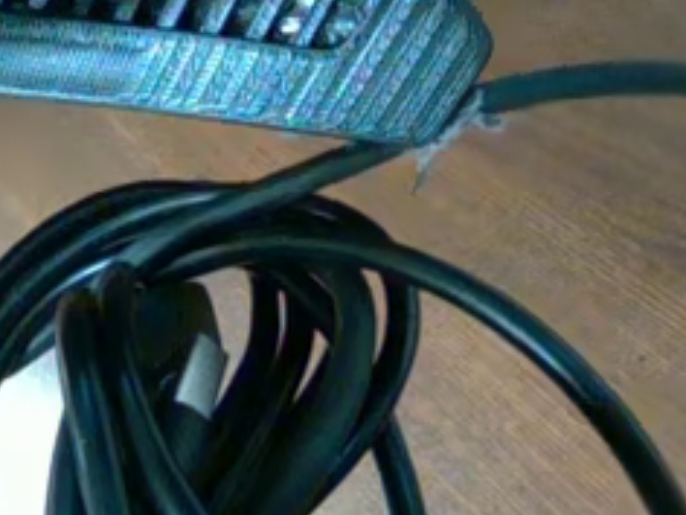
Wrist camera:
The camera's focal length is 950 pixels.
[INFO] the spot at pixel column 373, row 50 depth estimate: 110 mm
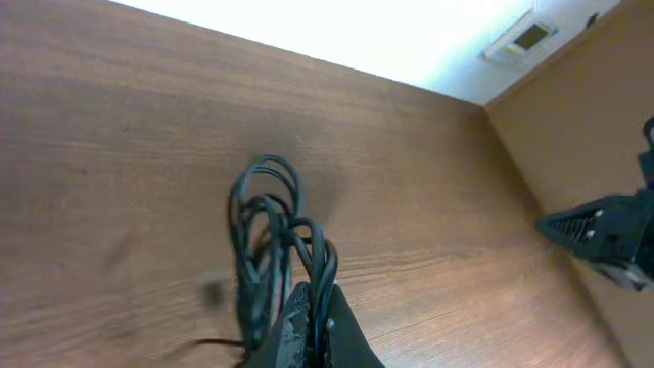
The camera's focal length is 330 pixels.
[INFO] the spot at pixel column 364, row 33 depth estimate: 615 mm
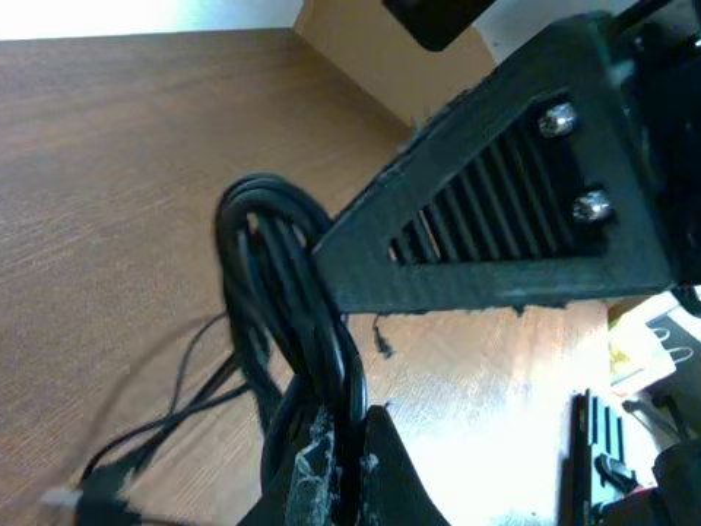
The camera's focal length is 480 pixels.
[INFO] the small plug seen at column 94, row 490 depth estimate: 276 mm
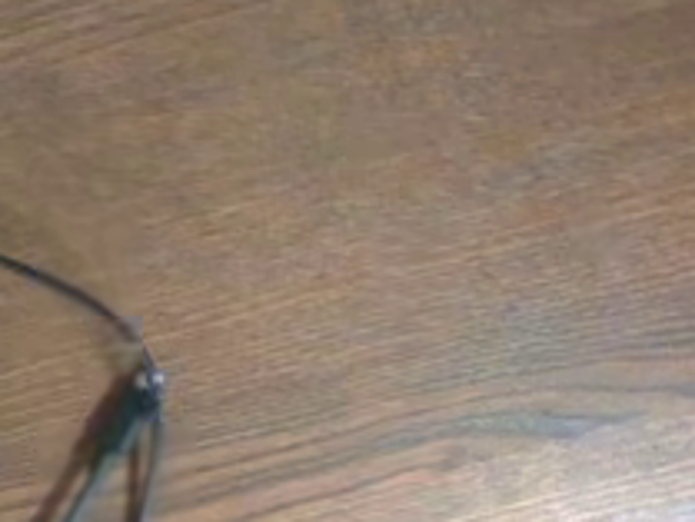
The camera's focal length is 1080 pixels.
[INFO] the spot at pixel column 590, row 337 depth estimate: 389 mm
